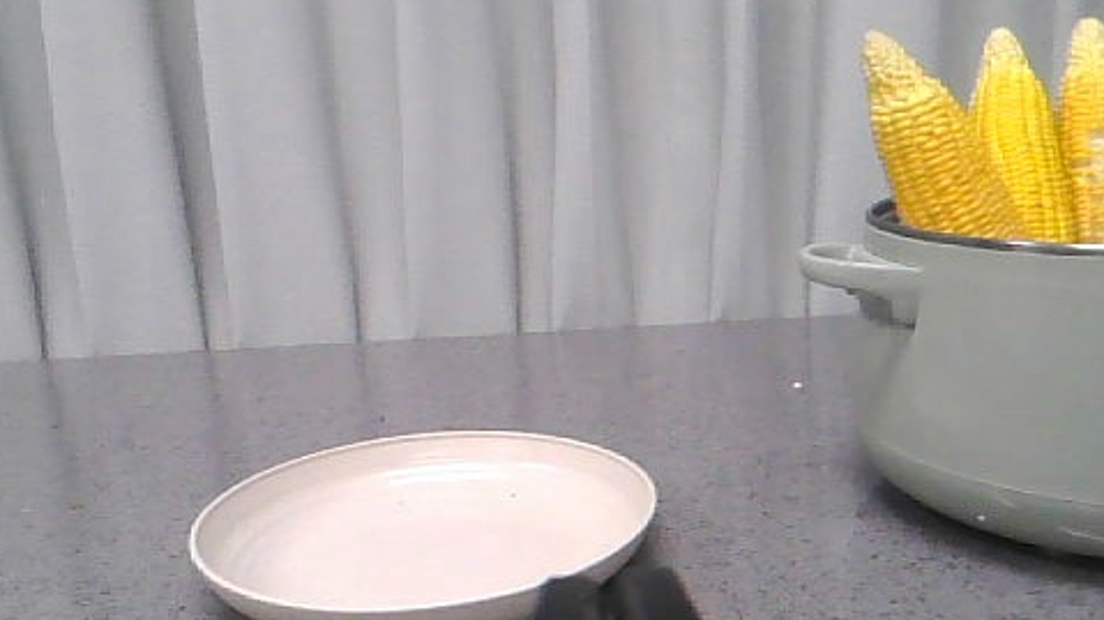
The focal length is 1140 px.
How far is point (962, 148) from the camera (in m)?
0.495
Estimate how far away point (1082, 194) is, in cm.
57.6
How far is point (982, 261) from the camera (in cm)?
44.8
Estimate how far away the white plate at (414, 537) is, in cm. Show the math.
Physical span: about 18.3 cm
Edges: (192, 555), (647, 520)
Span in the image = sqrt((647 - 192)^2 + (555 - 520)^2) = 456 px
Depth = focal length * physical span / span in the image = 1140 * 18.3 / 456 = 45.8 cm
